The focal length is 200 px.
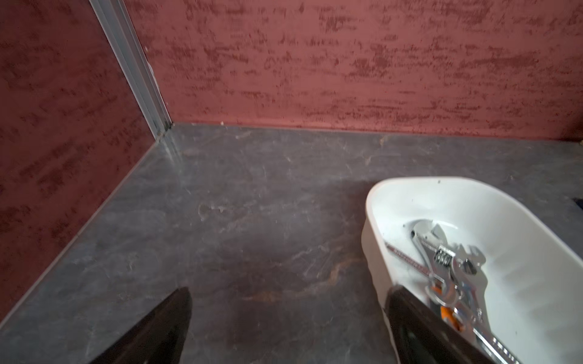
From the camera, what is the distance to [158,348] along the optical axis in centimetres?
7.4

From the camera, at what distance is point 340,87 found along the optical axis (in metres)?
0.40

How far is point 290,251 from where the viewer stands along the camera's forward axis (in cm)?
24.4

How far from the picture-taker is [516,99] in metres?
0.40

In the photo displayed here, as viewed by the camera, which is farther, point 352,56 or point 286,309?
point 352,56

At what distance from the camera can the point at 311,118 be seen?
0.45 metres

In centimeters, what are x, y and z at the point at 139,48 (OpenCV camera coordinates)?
(-27.2, -22.5, 37.2)

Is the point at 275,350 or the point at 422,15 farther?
the point at 422,15

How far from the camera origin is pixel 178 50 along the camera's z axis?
378 millimetres

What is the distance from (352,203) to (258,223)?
0.446 feet

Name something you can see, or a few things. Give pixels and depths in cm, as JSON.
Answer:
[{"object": "wrench", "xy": [431, 248], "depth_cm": 23.7}]

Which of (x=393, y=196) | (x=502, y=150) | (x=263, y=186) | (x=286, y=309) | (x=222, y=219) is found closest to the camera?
(x=286, y=309)

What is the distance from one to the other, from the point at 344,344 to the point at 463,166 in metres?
0.35

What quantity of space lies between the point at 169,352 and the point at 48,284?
0.813ft

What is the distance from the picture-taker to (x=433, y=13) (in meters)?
0.32

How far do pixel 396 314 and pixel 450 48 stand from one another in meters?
0.44

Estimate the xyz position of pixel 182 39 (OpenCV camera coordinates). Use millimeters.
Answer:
(-191, -238, 367)

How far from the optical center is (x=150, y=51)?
0.38m
